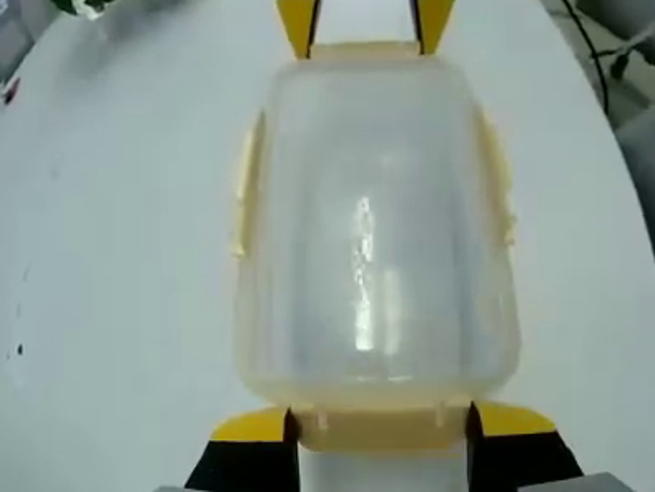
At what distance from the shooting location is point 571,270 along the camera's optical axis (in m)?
0.197

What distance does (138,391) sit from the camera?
22.1cm

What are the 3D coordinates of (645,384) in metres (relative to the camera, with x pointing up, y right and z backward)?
(-0.100, 0.215, -0.155)

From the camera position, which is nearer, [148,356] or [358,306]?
[358,306]

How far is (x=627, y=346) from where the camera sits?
168 millimetres

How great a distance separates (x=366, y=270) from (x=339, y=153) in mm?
78

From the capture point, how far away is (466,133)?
0.212 meters

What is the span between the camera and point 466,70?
27.5cm

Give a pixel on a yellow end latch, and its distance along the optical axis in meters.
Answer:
[378,426], 0.107 meters

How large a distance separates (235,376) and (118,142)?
278 mm

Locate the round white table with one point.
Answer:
(87, 273)

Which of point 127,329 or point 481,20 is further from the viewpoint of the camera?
point 481,20

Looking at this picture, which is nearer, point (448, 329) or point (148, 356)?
point (448, 329)

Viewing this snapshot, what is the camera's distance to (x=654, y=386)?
0.498 feet

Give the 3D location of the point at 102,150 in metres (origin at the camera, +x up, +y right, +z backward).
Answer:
(0.102, -0.255, -0.325)

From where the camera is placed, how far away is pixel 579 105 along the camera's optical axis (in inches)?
9.55

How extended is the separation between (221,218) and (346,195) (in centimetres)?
10.3

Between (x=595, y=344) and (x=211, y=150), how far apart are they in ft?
1.087

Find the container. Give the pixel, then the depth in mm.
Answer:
(366, 208), 207 mm

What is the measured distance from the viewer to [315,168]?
221 mm
